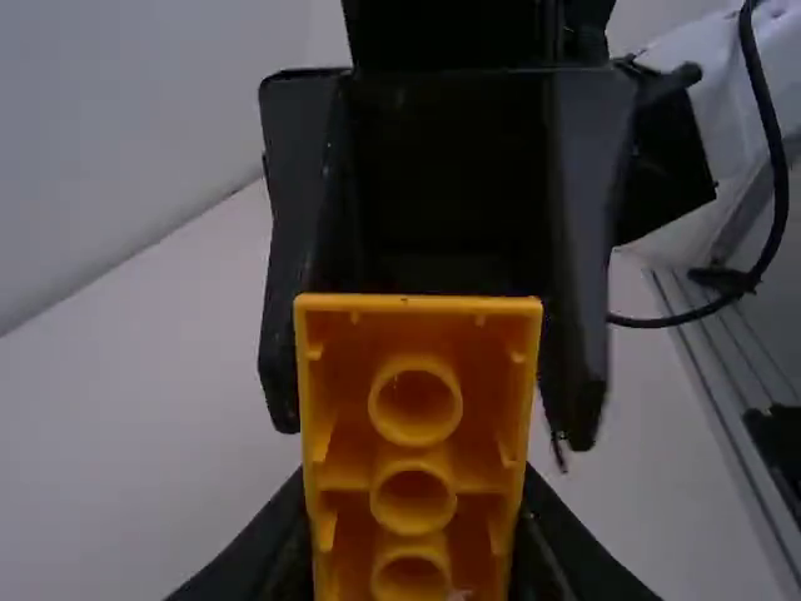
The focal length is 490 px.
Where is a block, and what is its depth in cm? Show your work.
Location: (416, 338)
Edges: (302, 447), (526, 447)
Apparent span = 526 - 302 = 224 px
Physical span ≈ 3.2 cm
Depth = focal length * physical span / apparent span = 490 * 3.2 / 224 = 7.0 cm
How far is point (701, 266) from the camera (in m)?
0.813
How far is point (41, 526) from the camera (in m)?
0.295
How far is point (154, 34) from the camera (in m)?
0.489
